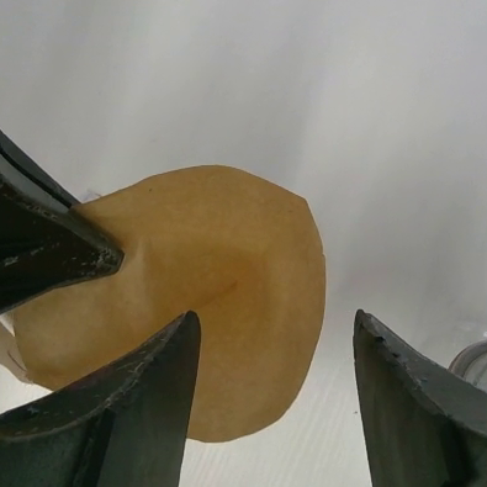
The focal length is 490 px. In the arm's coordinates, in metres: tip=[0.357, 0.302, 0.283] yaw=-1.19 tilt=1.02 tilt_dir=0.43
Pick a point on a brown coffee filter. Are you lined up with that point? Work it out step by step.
Brown coffee filter: pixel (218, 243)
Going straight down, the gripper lands at: (280, 323)
Offset right in the image: about -0.023 m
Offset up in the image: about 0.029 m
Image right, in the arm's axes = (cos(yaw), sin(yaw)) = (cos(-1.19), sin(-1.19)) = (0.372, -0.928)
Image up, in the arm's axes = (-sin(yaw), cos(yaw)) = (0.928, 0.372)
Move = offset right * image right + offset up * image up = -0.023 * (0.372, -0.928) + 0.029 * (0.928, 0.372) = (0.018, 0.032) m
New position = tip + move = (0.357, 0.302) + (0.018, 0.032) = (0.375, 0.334) m
Distance to move = sqrt(0.018^2 + 0.032^2) = 0.037 m
Lined up (within 0.02 m)? 0.037 >= 0.02, so no
